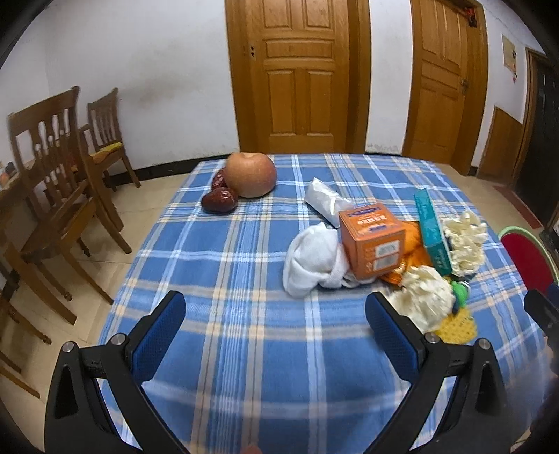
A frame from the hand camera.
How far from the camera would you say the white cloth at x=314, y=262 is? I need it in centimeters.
16.6
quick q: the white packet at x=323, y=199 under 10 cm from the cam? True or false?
false
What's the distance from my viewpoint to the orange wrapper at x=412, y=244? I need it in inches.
6.7
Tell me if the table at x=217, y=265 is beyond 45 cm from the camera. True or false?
false
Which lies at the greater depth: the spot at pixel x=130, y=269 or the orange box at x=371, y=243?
spot at pixel x=130, y=269
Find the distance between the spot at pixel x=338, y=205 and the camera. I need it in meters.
0.240
